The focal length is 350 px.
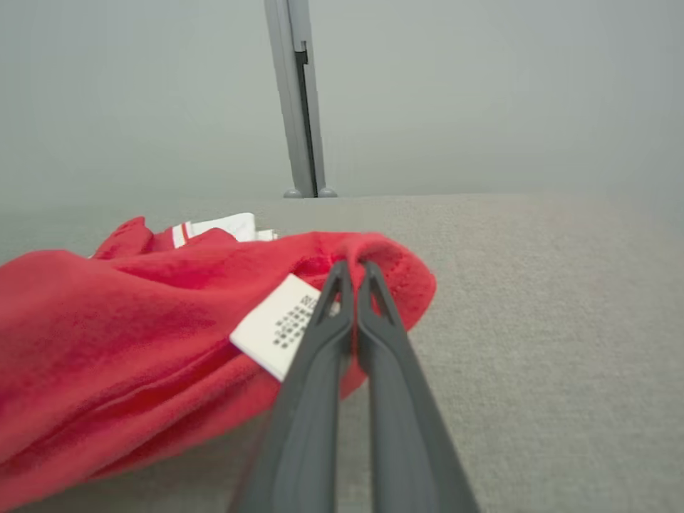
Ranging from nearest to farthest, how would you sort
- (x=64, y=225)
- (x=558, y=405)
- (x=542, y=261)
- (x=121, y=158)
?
(x=558, y=405), (x=542, y=261), (x=64, y=225), (x=121, y=158)

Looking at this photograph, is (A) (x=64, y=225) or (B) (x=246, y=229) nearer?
(B) (x=246, y=229)

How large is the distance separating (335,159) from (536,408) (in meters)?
0.559

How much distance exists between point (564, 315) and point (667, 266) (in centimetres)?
12.6

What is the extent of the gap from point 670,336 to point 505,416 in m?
0.130

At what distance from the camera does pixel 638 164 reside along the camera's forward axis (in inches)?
23.04

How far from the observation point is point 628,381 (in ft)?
0.586

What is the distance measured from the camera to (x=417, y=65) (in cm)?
54.5

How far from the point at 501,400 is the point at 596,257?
173 mm

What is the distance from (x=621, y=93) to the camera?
0.525 m

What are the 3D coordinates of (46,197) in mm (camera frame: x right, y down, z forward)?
(-636, -127, 759)

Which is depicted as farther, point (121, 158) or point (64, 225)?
point (121, 158)

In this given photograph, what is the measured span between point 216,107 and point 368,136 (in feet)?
0.890

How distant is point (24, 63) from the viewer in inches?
23.68

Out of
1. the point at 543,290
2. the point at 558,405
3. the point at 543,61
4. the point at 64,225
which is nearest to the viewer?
the point at 558,405

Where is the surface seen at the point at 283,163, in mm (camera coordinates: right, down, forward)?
(-111, -178, 667)

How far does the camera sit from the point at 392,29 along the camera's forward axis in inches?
20.49

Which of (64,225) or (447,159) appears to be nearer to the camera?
(64,225)

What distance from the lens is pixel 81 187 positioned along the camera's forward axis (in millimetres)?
737

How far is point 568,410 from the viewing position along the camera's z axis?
16.9 cm

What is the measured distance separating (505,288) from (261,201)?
0.918ft

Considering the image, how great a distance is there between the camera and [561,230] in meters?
0.305

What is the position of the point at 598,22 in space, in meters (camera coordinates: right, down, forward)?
(0.381, -0.349, 0.476)
